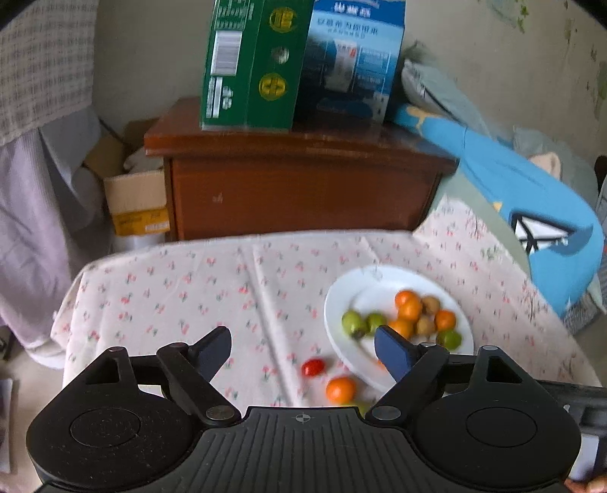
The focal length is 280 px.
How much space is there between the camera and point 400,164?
39.8 centimetres

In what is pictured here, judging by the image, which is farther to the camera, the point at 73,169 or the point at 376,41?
the point at 376,41

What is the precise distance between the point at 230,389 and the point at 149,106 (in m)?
0.697

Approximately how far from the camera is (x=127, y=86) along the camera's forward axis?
509 millimetres

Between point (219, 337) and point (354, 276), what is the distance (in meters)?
0.279

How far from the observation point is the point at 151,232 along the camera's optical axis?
1.677 feet

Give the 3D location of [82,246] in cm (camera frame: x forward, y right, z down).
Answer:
(41.3, -42.0, -2.9)

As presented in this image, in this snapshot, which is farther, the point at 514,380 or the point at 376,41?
the point at 376,41

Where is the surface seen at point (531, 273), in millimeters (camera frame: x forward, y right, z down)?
(306, 321, 16)

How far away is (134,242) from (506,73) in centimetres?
129.9

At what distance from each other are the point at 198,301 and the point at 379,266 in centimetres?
25.4

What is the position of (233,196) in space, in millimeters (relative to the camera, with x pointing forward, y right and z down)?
(378, -99, -91)

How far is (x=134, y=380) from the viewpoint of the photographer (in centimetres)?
6.8

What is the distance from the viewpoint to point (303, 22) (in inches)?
9.31

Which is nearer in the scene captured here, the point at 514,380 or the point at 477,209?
the point at 514,380

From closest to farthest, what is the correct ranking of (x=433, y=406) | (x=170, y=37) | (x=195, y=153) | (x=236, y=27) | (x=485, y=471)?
(x=485, y=471) → (x=433, y=406) → (x=236, y=27) → (x=195, y=153) → (x=170, y=37)

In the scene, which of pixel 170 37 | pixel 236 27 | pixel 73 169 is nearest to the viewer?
pixel 236 27

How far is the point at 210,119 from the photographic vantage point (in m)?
0.295

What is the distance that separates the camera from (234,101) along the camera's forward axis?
286 mm

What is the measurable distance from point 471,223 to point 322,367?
0.341 meters

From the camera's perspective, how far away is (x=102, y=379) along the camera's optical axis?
2.77 inches

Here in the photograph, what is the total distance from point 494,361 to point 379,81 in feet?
1.939

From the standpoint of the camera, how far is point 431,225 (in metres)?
0.487
